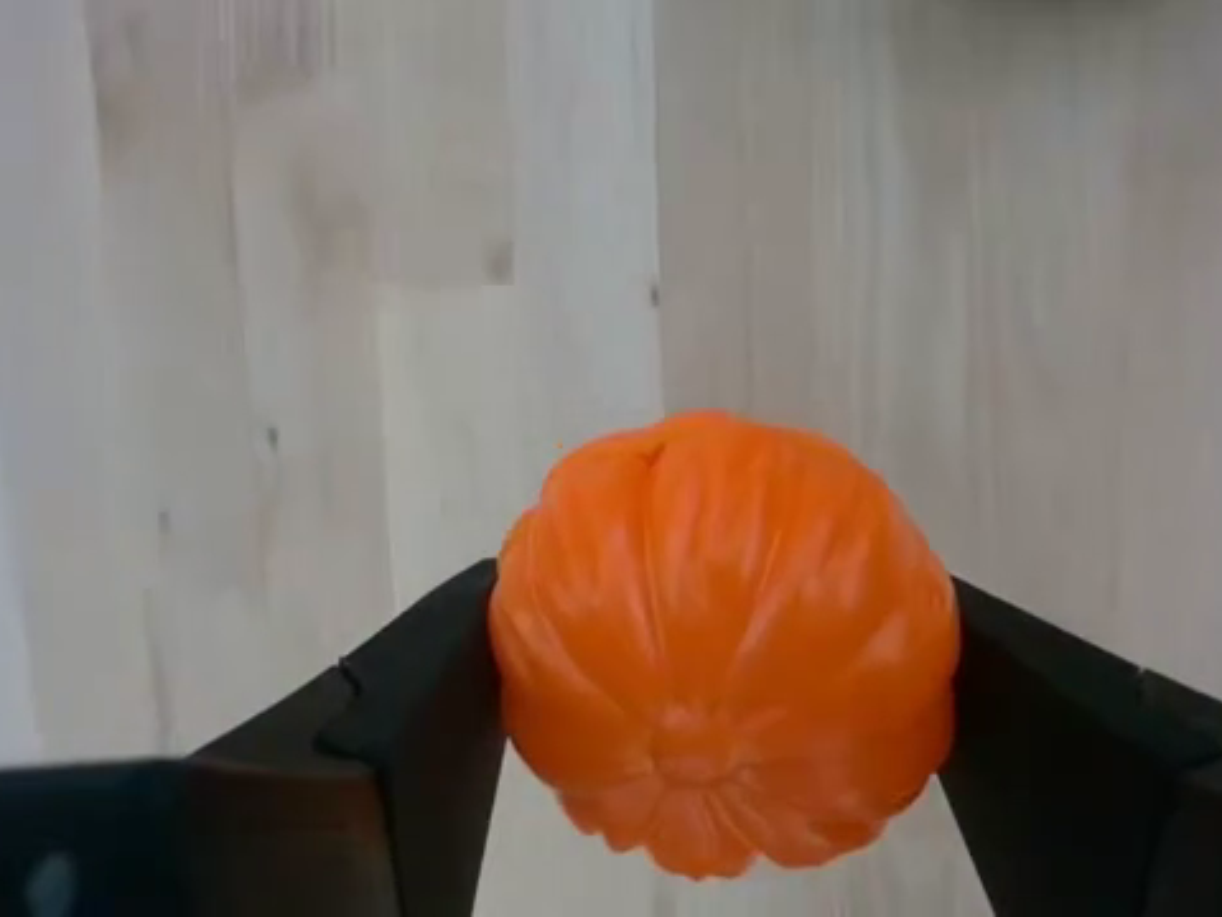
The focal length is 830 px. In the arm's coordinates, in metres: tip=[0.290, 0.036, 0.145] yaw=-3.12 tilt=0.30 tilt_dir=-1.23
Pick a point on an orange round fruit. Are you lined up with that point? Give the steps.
Orange round fruit: pixel (719, 645)
Where the gripper would land: (726, 610)
Error right in the picture ≈ -0.001 m
Error up in the picture ≈ 0.006 m (measured parallel to the ground, though from here the point appears below the landing spot)
Picture right, in the arm's axes = (cos(yaw), sin(yaw)) = (cos(-3.12), sin(-3.12)) = (-1.000, -0.022)
Picture up, in the arm's axes = (-sin(yaw), cos(yaw)) = (0.022, -1.000)
Move = error right × picture right + error up × picture up = -0.001 × (-1.000, -0.022) + 0.006 × (0.022, -1.000) = (0.001, -0.006) m
New position = tip + move = (0.290, 0.036) + (0.001, -0.006) = (0.291, 0.030) m
Distance to move = √(0.001² + (-0.006)²) = 0.006 m
Lined up (within 0.02 m)? 0.006 < 0.02, so yes
